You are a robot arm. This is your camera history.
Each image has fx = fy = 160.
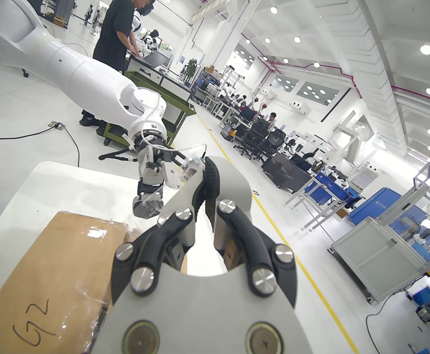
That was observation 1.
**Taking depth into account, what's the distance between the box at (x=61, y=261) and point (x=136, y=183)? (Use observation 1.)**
approx. 0.43 m

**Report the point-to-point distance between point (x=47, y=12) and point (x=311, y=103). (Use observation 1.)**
approx. 8.10 m

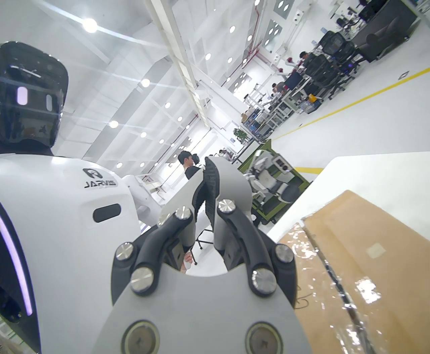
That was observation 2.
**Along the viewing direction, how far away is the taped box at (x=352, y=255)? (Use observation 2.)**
approx. 0.22 m

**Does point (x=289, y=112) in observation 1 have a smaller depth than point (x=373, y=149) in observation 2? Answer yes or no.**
no

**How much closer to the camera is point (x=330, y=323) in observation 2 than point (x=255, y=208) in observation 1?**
2.10 m

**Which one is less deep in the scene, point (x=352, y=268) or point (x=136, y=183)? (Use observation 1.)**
point (x=136, y=183)

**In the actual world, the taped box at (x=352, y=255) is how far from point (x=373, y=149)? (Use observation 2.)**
approx. 1.73 m

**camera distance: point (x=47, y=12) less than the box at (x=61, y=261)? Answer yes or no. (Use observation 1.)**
no

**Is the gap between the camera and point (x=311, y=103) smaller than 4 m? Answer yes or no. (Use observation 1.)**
no

